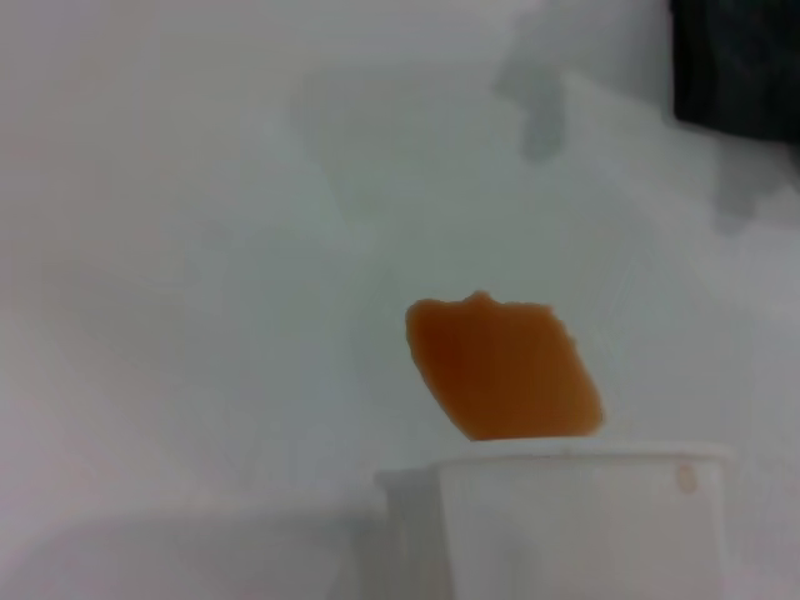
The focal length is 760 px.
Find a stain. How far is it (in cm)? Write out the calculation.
Location: (506, 373)
Edge pixels: (417, 369), (581, 361)
Apparent size = sqrt((581 - 417)**2 + (369 - 361)**2) = 164 px
Actual size ~ 5.1 cm
Distance = focal length * actual size / apparent size = 760 * 5.1 / 164 = 23.6 cm
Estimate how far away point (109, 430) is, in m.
0.218
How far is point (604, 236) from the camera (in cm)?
25.9
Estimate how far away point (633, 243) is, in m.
0.259
